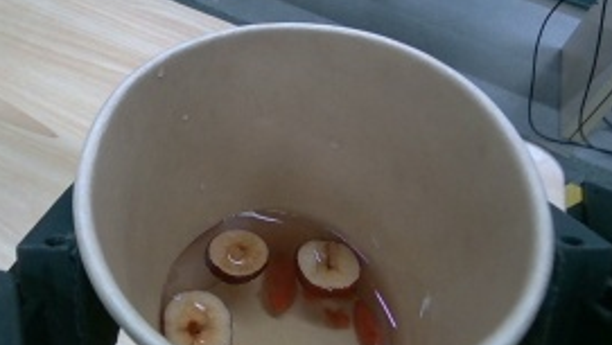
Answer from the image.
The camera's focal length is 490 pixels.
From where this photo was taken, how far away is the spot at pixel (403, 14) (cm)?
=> 180.8
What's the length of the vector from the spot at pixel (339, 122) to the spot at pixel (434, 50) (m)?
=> 1.674
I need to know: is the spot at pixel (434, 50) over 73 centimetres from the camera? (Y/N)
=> Y
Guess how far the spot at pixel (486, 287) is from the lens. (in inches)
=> 3.2
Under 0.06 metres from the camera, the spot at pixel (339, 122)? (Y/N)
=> N
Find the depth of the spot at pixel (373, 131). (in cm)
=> 11.0
